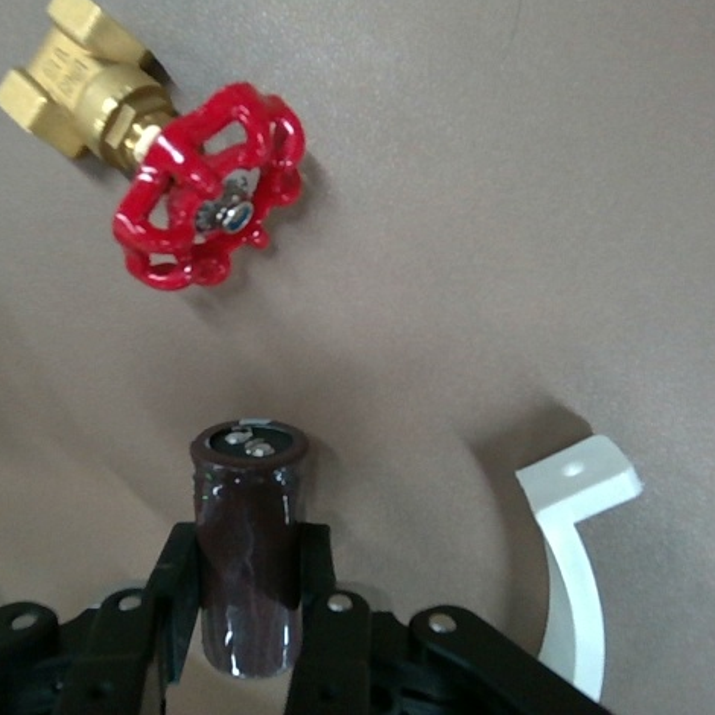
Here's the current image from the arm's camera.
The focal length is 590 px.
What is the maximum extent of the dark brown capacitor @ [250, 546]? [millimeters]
about 66 millimeters

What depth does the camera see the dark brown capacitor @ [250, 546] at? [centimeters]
about 14.3 centimeters

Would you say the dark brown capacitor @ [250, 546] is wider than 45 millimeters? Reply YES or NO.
NO

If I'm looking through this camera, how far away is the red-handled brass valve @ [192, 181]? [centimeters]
about 11.7 centimeters

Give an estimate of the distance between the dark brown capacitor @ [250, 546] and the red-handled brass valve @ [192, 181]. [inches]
about 3.4 inches

